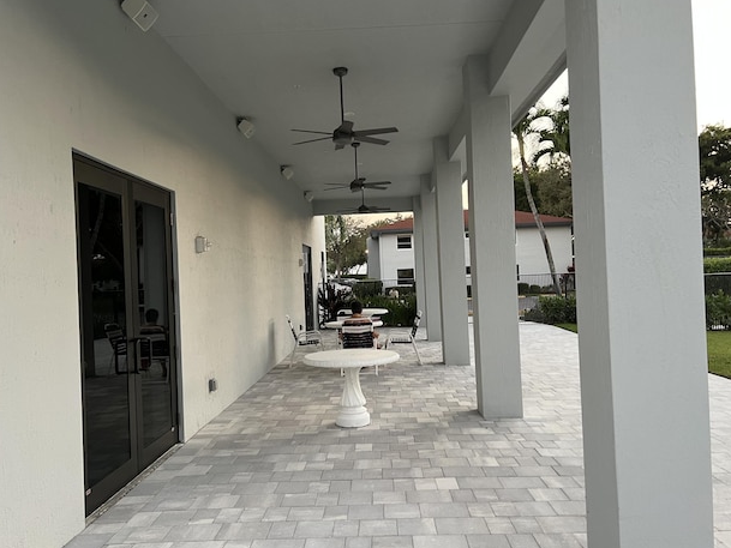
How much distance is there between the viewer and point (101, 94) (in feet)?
11.1

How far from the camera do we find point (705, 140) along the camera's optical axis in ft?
63.3

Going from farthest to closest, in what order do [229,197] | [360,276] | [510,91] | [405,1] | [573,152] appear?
[360,276], [229,197], [510,91], [405,1], [573,152]

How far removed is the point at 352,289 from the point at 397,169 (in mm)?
9063

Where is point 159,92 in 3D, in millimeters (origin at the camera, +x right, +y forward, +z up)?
(-1627, 4314, 1428)

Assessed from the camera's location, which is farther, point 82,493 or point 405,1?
point 405,1

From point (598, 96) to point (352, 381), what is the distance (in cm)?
343

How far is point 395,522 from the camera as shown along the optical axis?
2889 millimetres

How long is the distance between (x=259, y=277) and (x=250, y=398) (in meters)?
1.95

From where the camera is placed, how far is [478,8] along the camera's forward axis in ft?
13.5

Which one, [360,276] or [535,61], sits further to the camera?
[360,276]

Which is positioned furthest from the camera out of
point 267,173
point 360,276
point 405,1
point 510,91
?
point 360,276

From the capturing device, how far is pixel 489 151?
504 centimetres

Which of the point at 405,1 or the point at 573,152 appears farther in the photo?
the point at 405,1

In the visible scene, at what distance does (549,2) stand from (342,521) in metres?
3.27

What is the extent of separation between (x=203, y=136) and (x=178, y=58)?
799 millimetres

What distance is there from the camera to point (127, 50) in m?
3.79

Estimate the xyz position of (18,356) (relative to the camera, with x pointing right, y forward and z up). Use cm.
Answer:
(-157, 247, -37)

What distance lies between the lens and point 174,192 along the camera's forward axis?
4.56m

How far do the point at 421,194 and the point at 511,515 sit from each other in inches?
360

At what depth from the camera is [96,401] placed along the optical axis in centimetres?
326

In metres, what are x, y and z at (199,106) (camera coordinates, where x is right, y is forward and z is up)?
(-1.60, 5.28, 1.62)

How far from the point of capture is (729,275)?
508 inches
